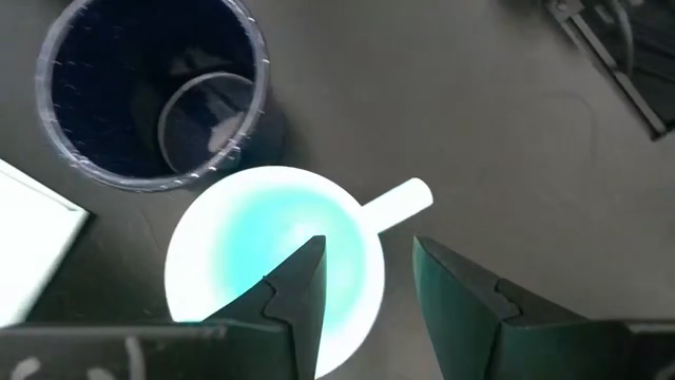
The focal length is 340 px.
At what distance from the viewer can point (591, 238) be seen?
22.9cm

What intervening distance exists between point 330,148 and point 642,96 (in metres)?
0.225

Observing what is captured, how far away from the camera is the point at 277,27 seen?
0.803ft

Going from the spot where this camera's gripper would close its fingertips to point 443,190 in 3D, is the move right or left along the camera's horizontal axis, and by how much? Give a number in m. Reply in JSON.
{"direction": "right", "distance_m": 0.060}

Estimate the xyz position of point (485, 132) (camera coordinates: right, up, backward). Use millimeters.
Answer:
(101, 43, -237)

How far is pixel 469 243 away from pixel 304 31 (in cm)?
18.8

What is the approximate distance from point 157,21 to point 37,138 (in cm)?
13.8

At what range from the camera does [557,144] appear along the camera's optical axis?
23.6 centimetres

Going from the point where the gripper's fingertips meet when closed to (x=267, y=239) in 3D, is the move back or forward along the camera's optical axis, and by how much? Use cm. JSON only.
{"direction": "forward", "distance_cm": 5.4}

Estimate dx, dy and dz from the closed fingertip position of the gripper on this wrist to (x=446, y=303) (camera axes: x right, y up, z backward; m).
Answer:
(0.015, -0.006, 0.030)

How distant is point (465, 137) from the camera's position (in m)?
0.236

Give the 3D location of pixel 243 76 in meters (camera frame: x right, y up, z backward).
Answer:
(-0.067, 0.081, -0.235)

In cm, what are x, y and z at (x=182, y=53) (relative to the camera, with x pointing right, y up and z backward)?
(-9.6, 8.5, -20.6)

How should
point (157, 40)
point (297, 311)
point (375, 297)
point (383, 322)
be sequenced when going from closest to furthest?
point (297, 311), point (375, 297), point (157, 40), point (383, 322)

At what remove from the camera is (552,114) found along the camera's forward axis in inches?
9.40

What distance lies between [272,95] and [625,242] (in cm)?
26.0

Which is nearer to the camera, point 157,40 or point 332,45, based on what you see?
point 157,40

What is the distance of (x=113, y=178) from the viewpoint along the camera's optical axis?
0.459ft

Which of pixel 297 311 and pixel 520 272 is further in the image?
pixel 520 272

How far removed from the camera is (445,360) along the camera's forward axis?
8.2 centimetres

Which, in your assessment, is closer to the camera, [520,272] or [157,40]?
[157,40]

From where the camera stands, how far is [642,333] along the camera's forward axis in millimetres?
35

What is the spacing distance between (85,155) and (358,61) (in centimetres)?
17.4

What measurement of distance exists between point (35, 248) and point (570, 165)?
36.3 centimetres

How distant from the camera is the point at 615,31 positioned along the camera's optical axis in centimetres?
23.4

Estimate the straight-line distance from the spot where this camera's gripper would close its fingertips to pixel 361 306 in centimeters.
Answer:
3.6

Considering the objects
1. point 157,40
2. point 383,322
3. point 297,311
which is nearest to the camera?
point 297,311
